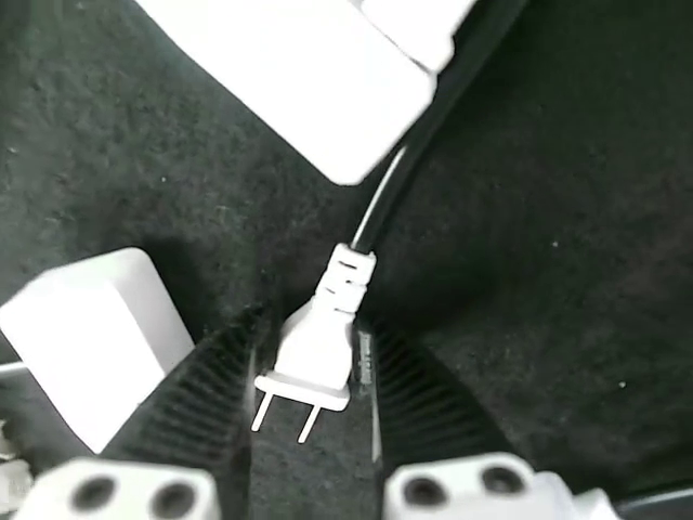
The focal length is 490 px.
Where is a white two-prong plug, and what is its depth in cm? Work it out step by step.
Position in the image: (316, 353)
Endpoints: (299, 401), (343, 244)
Size in the image = sqrt((343 - 299)**2 + (401 - 244)**2) = 163 px
Actual size ~ 3.8 cm
Depth = focal length * actual size / size in the image = 490 * 3.8 / 163 = 11.4 cm
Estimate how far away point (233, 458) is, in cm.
8.5
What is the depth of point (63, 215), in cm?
12.2
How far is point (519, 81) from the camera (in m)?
0.090
